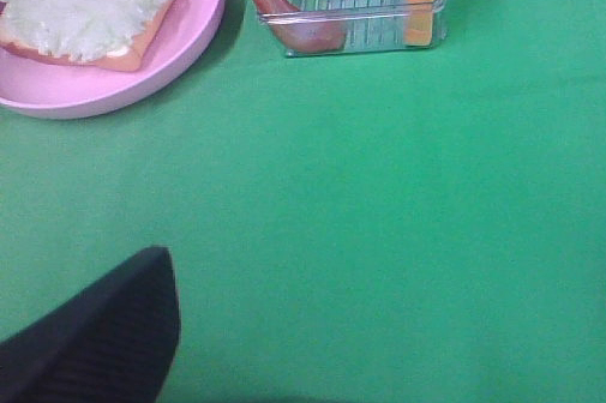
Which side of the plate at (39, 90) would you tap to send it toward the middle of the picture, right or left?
Left
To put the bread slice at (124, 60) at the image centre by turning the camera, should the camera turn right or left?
Left
